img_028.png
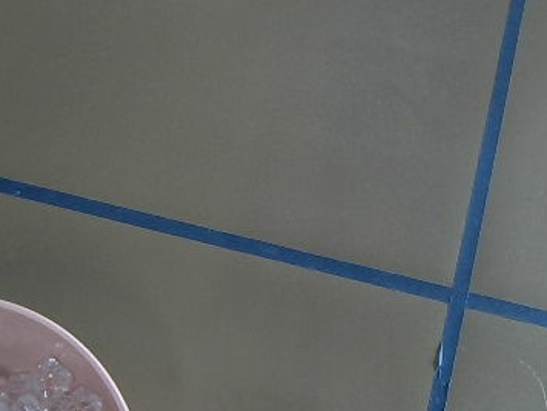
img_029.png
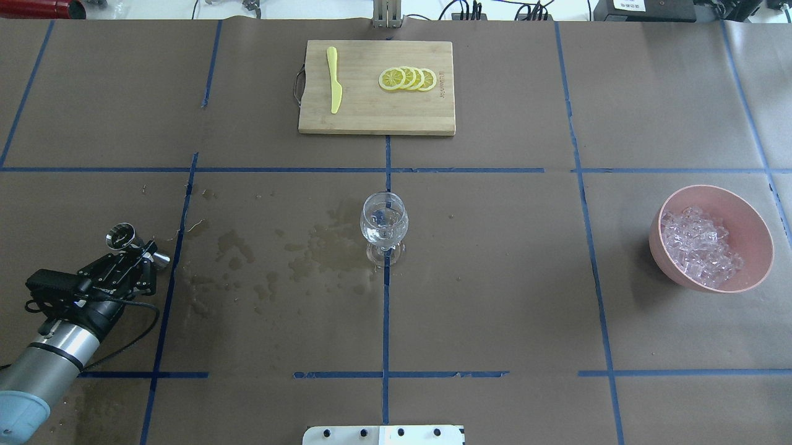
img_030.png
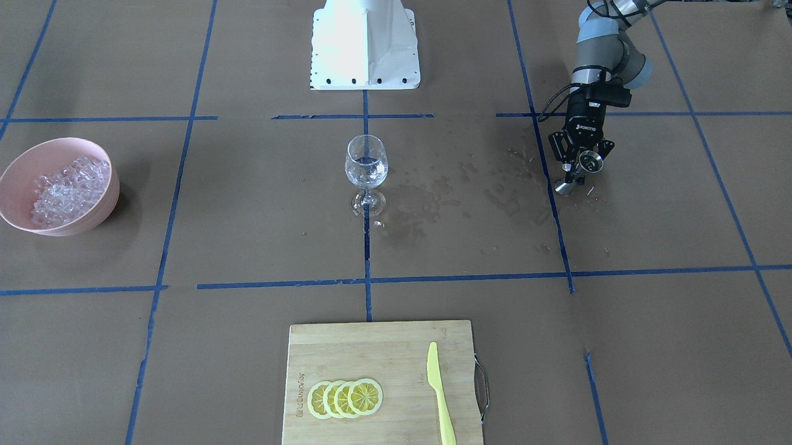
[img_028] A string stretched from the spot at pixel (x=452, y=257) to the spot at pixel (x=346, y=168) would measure 8.9 cm.
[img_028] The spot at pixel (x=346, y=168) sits 46.4 cm from the camera.
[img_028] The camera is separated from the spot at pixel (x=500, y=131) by 46.8 cm.
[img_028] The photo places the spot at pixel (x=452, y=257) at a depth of 44.2 cm.
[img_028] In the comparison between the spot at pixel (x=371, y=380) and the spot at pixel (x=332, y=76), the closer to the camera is the spot at pixel (x=371, y=380).
